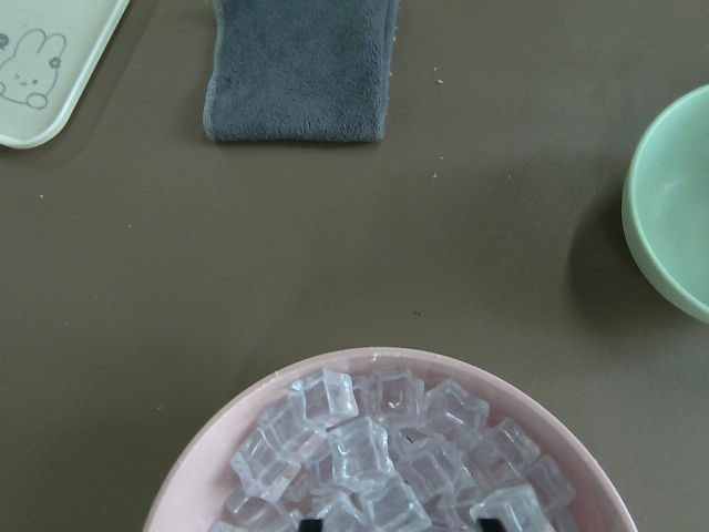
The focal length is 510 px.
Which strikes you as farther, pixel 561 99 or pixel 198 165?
pixel 198 165

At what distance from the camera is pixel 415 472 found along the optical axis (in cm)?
22.6

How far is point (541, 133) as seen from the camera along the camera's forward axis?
1.083ft

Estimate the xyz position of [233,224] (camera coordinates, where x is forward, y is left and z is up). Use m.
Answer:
(0.342, 0.082, 0.027)

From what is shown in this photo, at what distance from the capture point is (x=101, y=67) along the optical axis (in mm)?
388

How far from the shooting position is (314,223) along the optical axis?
335mm

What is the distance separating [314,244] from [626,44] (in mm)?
245

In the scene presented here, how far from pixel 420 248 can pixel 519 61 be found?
0.146 meters

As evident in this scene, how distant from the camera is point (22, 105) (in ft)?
1.266

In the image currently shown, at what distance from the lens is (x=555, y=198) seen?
31.8 centimetres

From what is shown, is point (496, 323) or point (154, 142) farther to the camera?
point (154, 142)

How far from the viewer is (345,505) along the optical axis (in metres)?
0.237

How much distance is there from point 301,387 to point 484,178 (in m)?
0.183

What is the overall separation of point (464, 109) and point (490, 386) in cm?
20.5

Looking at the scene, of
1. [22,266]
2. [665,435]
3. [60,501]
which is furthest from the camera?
[22,266]

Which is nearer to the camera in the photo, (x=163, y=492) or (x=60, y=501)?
(x=163, y=492)

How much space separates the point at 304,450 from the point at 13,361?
230mm

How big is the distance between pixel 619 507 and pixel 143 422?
262 mm

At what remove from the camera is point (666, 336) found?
291 mm

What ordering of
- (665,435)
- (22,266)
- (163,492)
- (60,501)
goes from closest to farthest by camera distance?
(163,492) → (665,435) → (60,501) → (22,266)

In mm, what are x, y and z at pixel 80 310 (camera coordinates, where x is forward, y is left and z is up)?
(341, 183, -31)

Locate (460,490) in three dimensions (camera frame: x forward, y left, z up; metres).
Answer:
(0.219, -0.045, -0.097)

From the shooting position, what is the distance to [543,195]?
320mm
